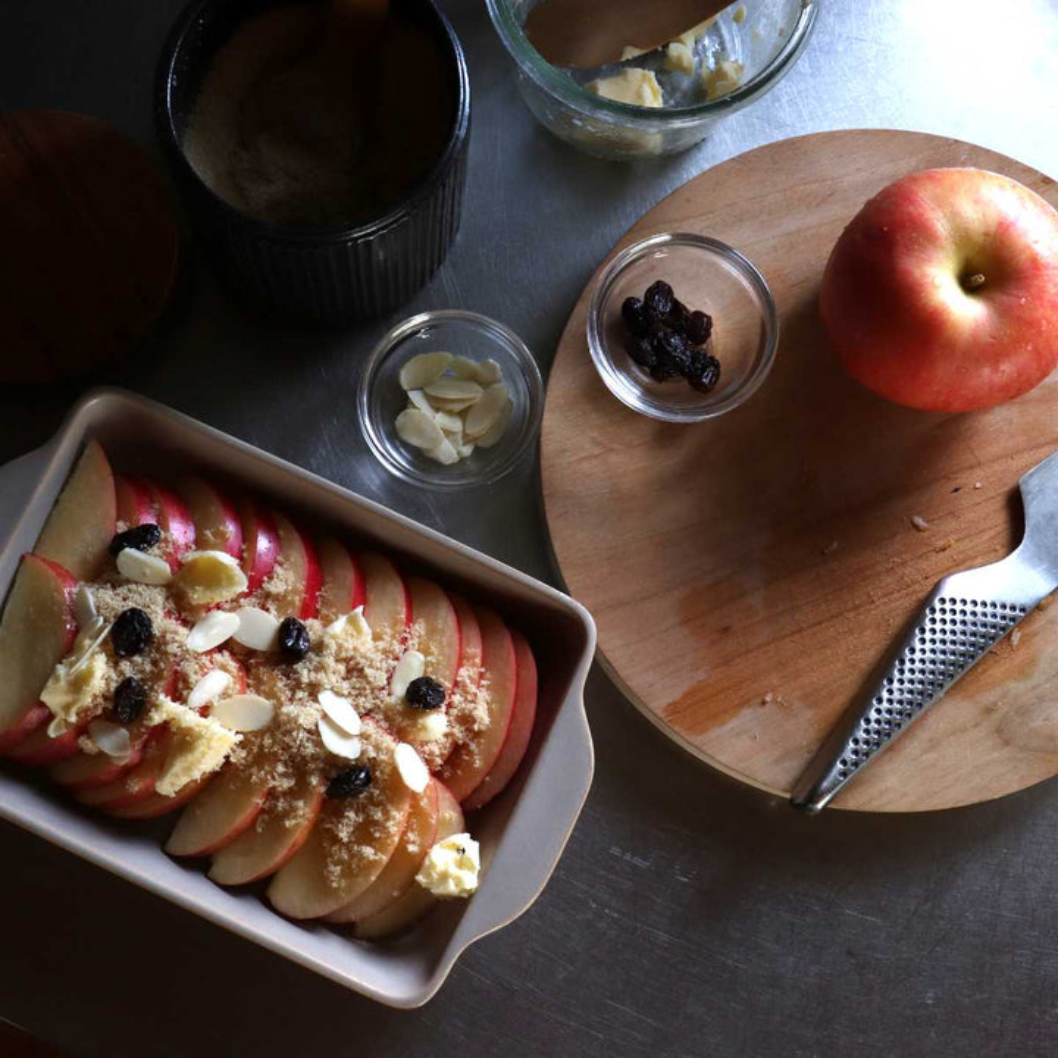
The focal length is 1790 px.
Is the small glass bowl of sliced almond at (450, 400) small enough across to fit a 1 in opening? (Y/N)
N.
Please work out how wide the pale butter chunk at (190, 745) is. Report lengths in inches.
0.9
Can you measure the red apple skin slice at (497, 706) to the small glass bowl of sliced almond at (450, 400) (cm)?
11.9
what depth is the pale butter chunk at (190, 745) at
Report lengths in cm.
55.2
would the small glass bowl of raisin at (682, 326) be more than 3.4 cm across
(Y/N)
Y.
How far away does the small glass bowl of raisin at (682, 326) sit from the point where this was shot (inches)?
24.7
